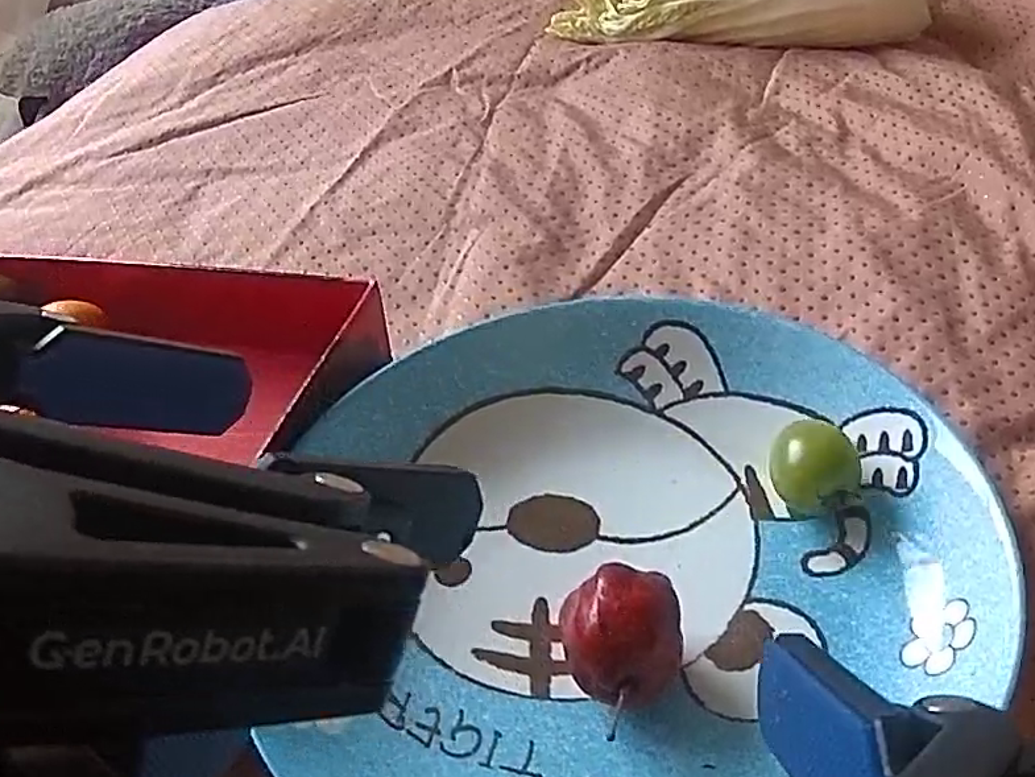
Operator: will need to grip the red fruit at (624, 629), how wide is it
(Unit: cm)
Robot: 2.9
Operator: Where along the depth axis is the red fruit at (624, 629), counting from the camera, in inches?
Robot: 8.8
